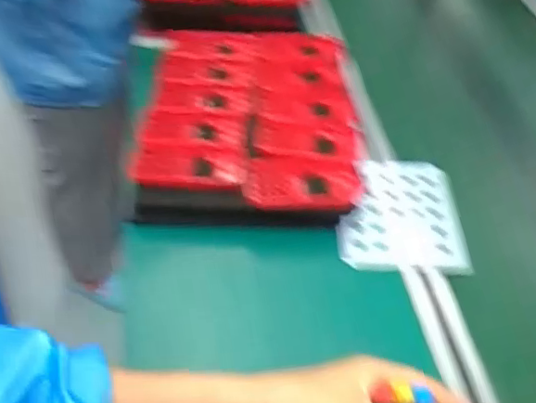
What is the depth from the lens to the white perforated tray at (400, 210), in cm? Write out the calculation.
Edges: (336, 232), (464, 233)
Actual size parallel to the image plane ≈ 15.1 cm
Size in pixels = √((464 − 336)² + (233 − 232)²) = 128 px
Focal length ≈ 570 px
Distance from the camera = focal length × actual size ÷ size in pixels = 570 × 15.1 ÷ 128 = 67.2 cm
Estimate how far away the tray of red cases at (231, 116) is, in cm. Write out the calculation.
Edges: (131, 155), (362, 155)
Actual size parallel to the image plane ≈ 30.3 cm
Size in pixels = 362 − 131 = 231 px
Distance from the camera = focal length × actual size ÷ size in pixels = 570 × 30.3 ÷ 231 = 74.8 cm
